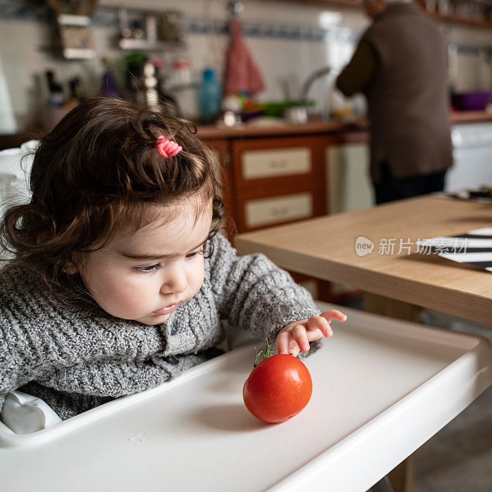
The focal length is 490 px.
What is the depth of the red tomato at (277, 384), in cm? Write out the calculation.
Edge pixels: (242, 389), (312, 389)
Actual size ≈ 7.4 cm
Apparent size = 312 − 242 = 70 px
Depth = focal length × actual size ÷ apparent size = 490 × 7.4 ÷ 70 = 51.8 cm
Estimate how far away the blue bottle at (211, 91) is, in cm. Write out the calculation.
Edge pixels: (208, 67), (208, 122)
Actual size ≈ 30.5 cm
Apparent size = 122 − 67 = 55 px
Depth = focal length × actual size ÷ apparent size = 490 × 30.5 ÷ 55 = 271.7 cm
